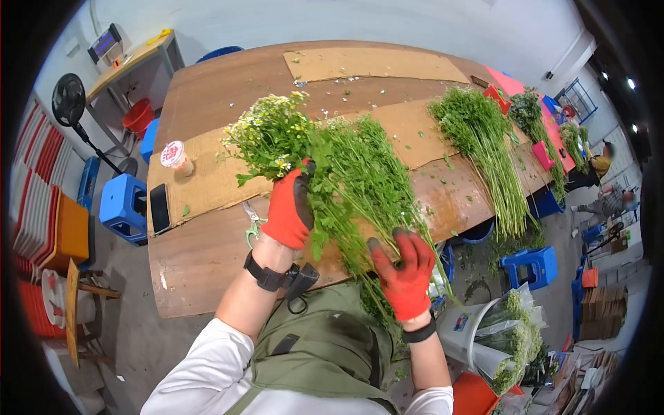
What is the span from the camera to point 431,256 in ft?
0.98

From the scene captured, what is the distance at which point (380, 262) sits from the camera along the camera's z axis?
0.29m

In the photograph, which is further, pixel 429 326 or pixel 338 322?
pixel 338 322

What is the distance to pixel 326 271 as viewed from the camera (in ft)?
1.82

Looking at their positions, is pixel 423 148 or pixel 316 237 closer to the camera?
pixel 316 237

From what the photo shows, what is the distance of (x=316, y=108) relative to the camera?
0.72m

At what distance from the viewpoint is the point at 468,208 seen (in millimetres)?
687

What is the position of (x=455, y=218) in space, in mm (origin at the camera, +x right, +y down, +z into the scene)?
(430, 24, 664)

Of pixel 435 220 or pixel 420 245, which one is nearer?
pixel 420 245

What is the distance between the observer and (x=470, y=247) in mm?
1442

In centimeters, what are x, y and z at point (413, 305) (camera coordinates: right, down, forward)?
(13.7, 16.3, 32.3)

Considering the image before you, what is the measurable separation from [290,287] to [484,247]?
179.5 cm

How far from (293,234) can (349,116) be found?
602mm

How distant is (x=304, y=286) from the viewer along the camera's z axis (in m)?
0.31

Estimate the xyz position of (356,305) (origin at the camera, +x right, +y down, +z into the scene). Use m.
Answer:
(0.075, 0.313, 0.656)

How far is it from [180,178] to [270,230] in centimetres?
50.8

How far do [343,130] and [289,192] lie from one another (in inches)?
16.99

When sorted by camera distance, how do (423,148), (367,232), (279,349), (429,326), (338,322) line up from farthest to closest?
(423,148)
(367,232)
(338,322)
(279,349)
(429,326)

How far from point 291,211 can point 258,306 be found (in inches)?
6.19

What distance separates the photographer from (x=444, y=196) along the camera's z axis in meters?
0.69

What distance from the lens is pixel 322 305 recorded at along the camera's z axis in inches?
20.37

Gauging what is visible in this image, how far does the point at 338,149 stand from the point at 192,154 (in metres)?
0.50

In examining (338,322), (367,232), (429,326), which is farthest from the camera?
(367,232)
